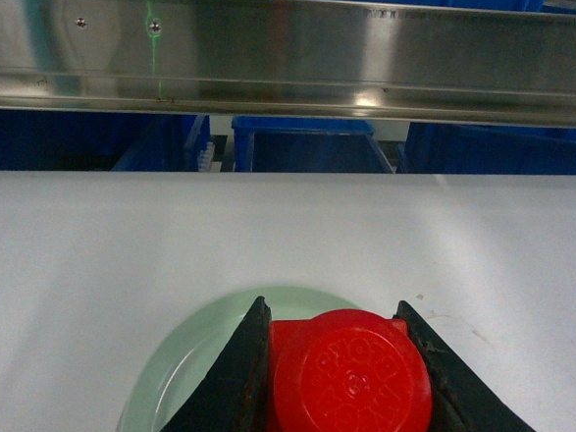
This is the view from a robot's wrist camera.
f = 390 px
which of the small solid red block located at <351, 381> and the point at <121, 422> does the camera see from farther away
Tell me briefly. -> It's the point at <121, 422>.
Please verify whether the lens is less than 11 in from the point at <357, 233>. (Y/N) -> N
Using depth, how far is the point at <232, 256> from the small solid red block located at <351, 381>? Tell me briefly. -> That's roughly 11.1 in.
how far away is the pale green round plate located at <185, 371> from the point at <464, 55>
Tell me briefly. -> Around 13.2 in.
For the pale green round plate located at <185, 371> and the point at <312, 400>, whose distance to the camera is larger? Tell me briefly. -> The pale green round plate located at <185, 371>, it's more distant.
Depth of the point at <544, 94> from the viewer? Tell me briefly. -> Somewhere near 14.4 in.
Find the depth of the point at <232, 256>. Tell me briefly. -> The depth is 13.5 in.
